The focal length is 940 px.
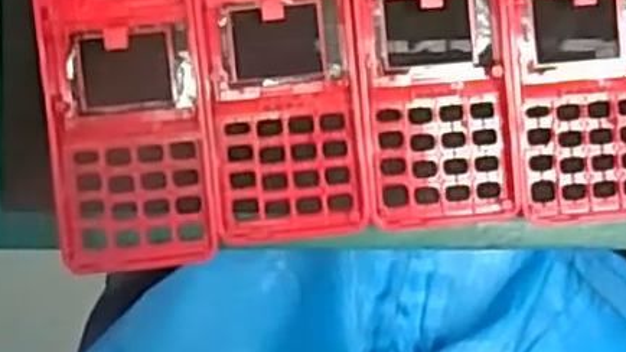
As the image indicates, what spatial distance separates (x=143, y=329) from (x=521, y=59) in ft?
0.739

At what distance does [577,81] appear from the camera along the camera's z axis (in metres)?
0.386

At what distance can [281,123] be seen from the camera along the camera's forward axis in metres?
0.384

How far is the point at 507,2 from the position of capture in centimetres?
37.5

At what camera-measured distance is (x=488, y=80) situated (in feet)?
1.260

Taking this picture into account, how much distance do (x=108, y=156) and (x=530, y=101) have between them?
0.173 m

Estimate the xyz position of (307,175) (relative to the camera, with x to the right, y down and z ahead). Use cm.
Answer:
(-0.2, 0.0, 38.6)

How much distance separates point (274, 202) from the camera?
15.18 inches

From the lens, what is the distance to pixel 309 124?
0.385m

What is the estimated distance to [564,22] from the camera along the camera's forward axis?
38.5 centimetres

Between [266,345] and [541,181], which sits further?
[266,345]

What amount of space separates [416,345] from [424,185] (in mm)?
102

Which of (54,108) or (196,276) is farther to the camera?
(196,276)

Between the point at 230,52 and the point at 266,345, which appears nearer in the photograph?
the point at 230,52

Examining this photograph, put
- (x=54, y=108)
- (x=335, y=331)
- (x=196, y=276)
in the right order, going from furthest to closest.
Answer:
1. (x=196, y=276)
2. (x=335, y=331)
3. (x=54, y=108)

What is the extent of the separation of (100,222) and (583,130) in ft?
0.663

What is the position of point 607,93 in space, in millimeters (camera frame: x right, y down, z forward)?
(122, -34, 385)

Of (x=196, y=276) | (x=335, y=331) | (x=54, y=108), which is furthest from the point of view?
(x=196, y=276)

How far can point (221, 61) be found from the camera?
0.382 meters

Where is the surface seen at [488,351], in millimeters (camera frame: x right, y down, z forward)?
(80, 80, 433)

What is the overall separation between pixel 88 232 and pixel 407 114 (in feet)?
0.454

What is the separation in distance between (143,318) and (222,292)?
0.040 metres

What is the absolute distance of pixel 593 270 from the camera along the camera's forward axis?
49.6 centimetres
